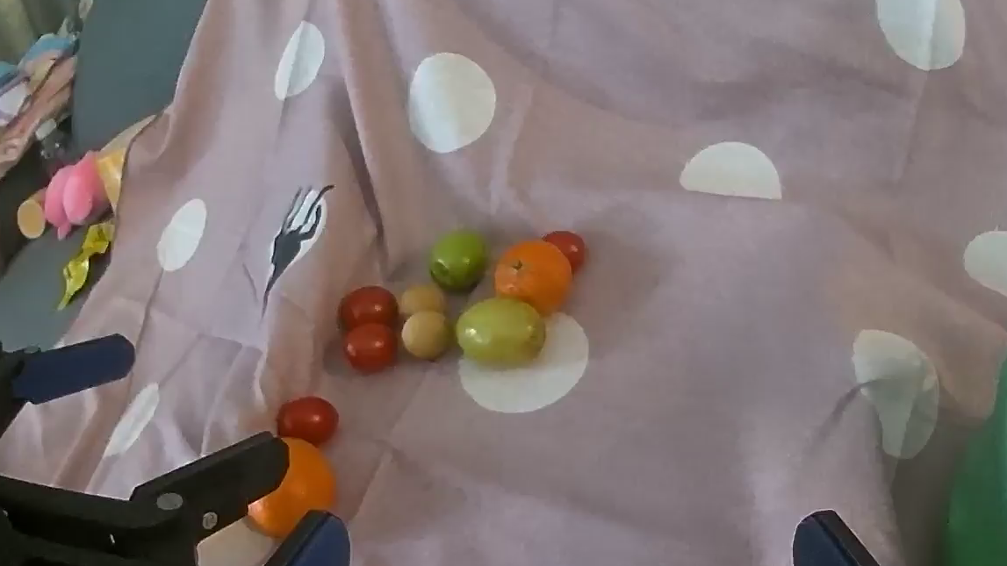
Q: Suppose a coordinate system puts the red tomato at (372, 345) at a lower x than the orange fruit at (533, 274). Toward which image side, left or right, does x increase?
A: right
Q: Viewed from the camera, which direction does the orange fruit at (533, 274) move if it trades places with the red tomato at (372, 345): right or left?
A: left
